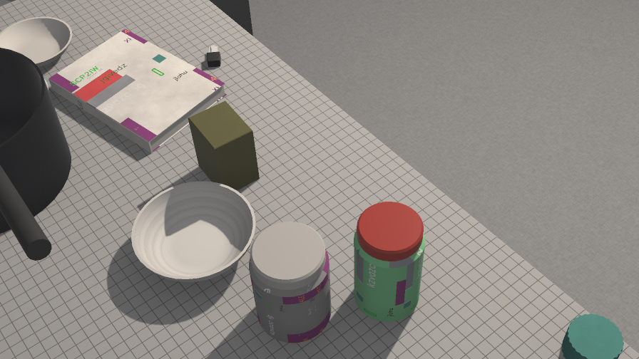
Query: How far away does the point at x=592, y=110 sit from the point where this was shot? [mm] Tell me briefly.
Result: The point at x=592, y=110 sits 2096mm from the camera.
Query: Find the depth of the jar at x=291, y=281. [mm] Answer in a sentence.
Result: In this image, the depth of the jar at x=291, y=281 is roughly 658mm.
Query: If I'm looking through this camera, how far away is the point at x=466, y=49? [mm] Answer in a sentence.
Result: Relative to the camera, the point at x=466, y=49 sits at a depth of 2291mm.
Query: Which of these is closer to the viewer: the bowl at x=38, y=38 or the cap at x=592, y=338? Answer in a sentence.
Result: Looking at the bowl at x=38, y=38 and the cap at x=592, y=338, what sits nearer the lens is the cap.
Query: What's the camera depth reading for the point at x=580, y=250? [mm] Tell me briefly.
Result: The point at x=580, y=250 lies at roughly 1781mm from the camera.
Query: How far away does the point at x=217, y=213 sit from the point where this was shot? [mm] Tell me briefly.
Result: The point at x=217, y=213 is at a depth of 838mm.
